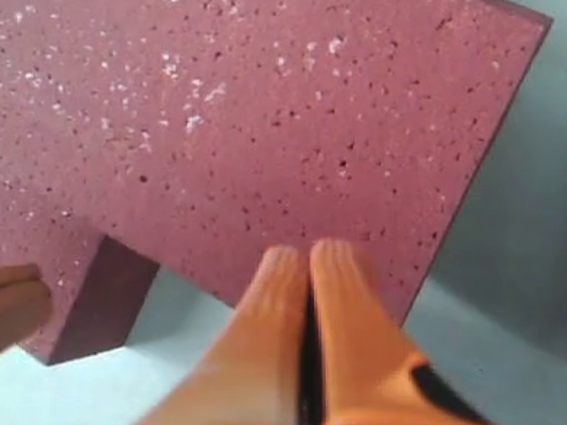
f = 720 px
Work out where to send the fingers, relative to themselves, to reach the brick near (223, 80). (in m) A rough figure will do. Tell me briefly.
That's 0.03 m to the left, 0.00 m up and 0.10 m forward.
